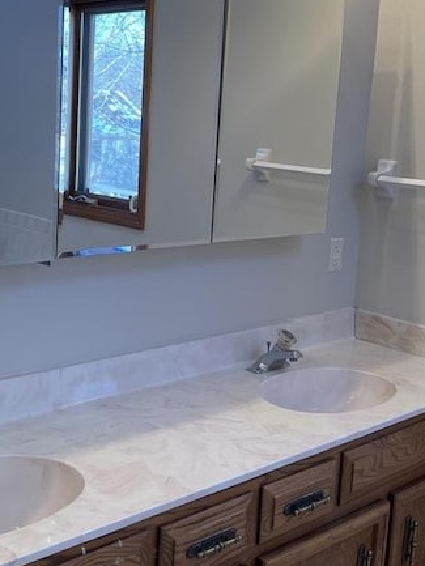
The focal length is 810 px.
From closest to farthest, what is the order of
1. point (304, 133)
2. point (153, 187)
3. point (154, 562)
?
point (154, 562)
point (153, 187)
point (304, 133)

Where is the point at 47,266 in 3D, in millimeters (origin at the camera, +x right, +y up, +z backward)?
(-387, 41, -1896)

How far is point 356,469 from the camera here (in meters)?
2.02

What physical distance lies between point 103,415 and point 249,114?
0.90 metres

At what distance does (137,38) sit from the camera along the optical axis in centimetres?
191

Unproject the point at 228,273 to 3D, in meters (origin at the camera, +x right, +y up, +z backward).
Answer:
(0.04, 0.03, -2.33)

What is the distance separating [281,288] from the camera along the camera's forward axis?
2.52 metres

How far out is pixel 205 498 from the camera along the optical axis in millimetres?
1644

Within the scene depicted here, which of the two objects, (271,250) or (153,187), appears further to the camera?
(271,250)

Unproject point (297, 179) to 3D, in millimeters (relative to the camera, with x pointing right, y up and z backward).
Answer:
(251, 307, -2386)

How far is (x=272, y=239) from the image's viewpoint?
2446 mm

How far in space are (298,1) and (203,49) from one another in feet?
1.27

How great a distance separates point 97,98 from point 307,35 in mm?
777

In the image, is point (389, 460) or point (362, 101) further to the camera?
point (362, 101)

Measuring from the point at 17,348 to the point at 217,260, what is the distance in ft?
2.17

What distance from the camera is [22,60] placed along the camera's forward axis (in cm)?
170

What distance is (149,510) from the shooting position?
1517mm

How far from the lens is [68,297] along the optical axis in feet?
6.40

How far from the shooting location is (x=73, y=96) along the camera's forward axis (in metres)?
1.80

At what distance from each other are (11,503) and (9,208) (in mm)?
612

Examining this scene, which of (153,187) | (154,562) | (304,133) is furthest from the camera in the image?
(304,133)

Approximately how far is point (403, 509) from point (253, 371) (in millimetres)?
535

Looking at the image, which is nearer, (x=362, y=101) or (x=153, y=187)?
(x=153, y=187)
